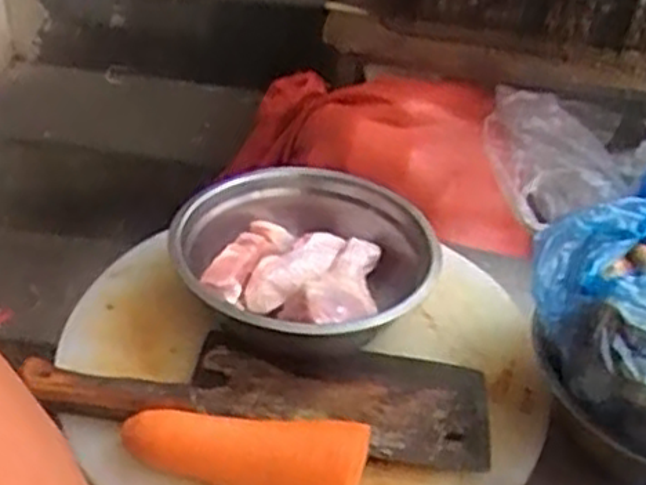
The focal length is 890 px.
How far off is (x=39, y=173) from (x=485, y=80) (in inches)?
30.34

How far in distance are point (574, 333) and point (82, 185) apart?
1.067 m

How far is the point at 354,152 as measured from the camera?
1126mm

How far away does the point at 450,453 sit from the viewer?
1.997 ft

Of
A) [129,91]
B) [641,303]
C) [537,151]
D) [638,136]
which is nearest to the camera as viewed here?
[641,303]

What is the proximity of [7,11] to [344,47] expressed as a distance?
68.6 cm

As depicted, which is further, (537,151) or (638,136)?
(638,136)

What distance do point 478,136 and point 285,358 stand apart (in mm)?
501

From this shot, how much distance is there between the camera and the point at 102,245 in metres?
1.463

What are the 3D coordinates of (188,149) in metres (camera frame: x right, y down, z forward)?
(-0.212, -0.146, 1.397)

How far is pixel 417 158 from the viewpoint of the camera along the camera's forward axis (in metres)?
1.063

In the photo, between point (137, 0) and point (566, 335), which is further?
point (137, 0)

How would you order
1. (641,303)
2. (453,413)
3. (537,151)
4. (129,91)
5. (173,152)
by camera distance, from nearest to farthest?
(641,303) < (453,413) < (537,151) < (173,152) < (129,91)

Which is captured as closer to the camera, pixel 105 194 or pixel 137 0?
pixel 105 194

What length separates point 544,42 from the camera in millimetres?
1124

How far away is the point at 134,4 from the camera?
1.623 meters

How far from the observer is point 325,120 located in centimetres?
114.1

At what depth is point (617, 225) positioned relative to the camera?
2.149ft

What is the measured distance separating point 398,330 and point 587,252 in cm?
16.6

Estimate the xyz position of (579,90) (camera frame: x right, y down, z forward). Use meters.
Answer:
(0.321, -0.191, 1.130)

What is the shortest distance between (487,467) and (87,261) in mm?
1009

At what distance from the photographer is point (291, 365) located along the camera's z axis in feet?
2.158

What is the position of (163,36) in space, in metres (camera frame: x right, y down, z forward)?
(-0.285, -0.367, 1.585)
